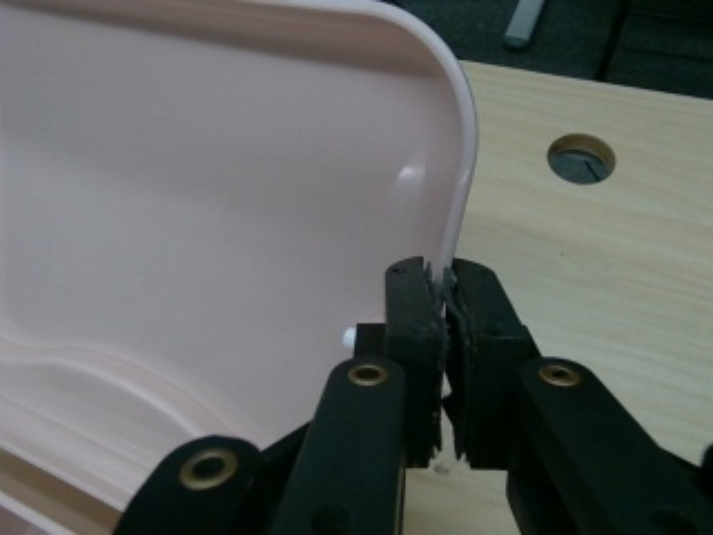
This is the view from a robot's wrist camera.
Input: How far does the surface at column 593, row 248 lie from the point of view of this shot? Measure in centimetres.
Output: Depth: 31.2 cm.
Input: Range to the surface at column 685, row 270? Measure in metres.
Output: Somewhere near 0.294 m.
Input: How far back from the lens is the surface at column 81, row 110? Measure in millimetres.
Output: The depth is 212 mm.
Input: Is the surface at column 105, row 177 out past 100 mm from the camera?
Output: yep
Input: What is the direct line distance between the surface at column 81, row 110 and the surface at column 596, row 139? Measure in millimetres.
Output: They're about 333 mm apart.
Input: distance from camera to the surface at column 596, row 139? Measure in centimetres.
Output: I'd say 35.6 cm.
